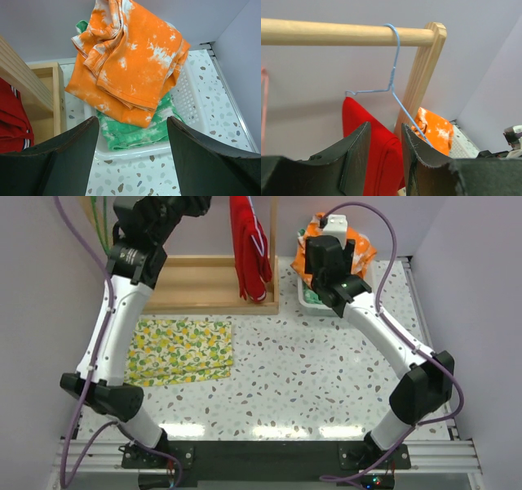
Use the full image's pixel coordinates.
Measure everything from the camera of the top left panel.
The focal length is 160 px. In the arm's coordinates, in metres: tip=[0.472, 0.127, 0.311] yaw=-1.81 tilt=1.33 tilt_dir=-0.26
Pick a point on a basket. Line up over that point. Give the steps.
Basket: at (191, 98)
Going straight down, the gripper lands at: (125, 151)
Offset right in the image ≈ 0.161 m
Offset up in the image ≈ 0.129 m
Image right, in the arm's axes = (cos(yaw), sin(yaw)) = (cos(-1.81), sin(-1.81)) = (-0.237, -0.972)
Image up, in the arm's axes = (-sin(yaw), cos(yaw)) = (0.972, -0.237)
Move = offset right * image right + offset up * image up = 0.161 * (-0.237, -0.972) + 0.129 * (0.972, -0.237) = (0.087, -0.187) m
Target = tip + move = (0.472, 0.127) + (0.087, -0.187) = (0.559, -0.060) m
Distance to move = sqrt(0.087^2 + (-0.187)^2) = 0.206 m
Lined up to begin with (within 0.02 m)? 0.206 >= 0.02, so no
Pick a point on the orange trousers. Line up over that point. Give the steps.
Orange trousers: at (134, 53)
Going straight down, the gripper lands at: (125, 151)
Offset right in the image ≈ 0.015 m
Offset up in the image ≈ 0.212 m
Image right, in the arm's axes = (cos(yaw), sin(yaw)) = (cos(-1.81), sin(-1.81)) = (-0.237, -0.972)
Image up, in the arm's axes = (-sin(yaw), cos(yaw)) = (0.972, -0.237)
Move = offset right * image right + offset up * image up = 0.015 * (-0.237, -0.972) + 0.212 * (0.972, -0.237) = (0.203, -0.065) m
Target = tip + move = (0.472, 0.127) + (0.203, -0.065) = (0.675, 0.062) m
Distance to move = sqrt(0.203^2 + (-0.065)^2) = 0.213 m
Lined up to begin with (within 0.02 m)? 0.213 >= 0.02, so no
